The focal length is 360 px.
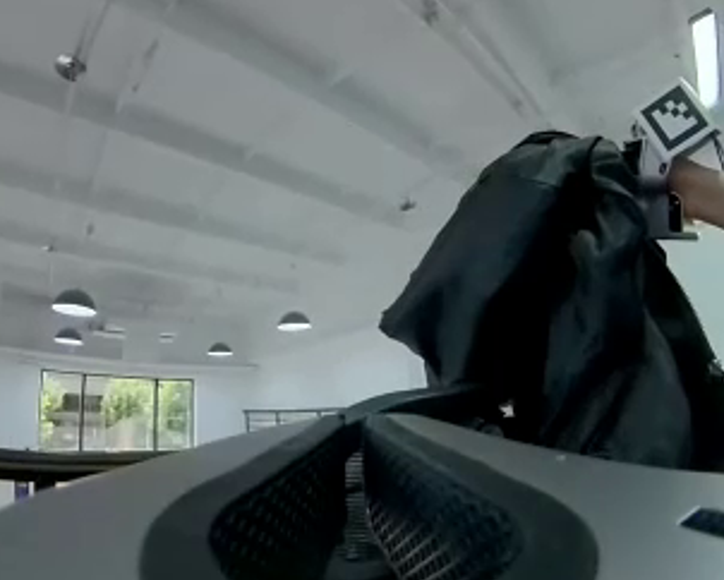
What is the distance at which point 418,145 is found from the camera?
3.63 meters

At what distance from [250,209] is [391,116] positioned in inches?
93.97

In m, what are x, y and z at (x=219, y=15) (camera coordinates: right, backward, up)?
(-1.011, -2.015, 1.925)

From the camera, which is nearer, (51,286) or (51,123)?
(51,123)

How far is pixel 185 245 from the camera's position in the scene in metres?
5.12

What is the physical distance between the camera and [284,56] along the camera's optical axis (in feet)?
8.06

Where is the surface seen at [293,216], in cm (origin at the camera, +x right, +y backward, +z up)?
(-97.5, -501.6, 103.6)

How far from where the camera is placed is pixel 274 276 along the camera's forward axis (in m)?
6.52

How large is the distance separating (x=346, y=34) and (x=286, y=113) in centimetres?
108.0

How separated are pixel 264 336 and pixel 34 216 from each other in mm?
4748

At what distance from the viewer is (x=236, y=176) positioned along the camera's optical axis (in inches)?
154.69

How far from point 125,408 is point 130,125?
18.421ft

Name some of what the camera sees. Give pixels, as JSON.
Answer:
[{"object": "lifted jacket", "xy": [571, 303]}]

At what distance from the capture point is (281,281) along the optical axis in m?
6.69

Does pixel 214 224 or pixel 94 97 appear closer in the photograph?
pixel 94 97

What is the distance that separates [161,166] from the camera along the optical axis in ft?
11.73

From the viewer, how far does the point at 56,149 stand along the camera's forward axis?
116.17 inches

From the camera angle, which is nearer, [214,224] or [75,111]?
[75,111]
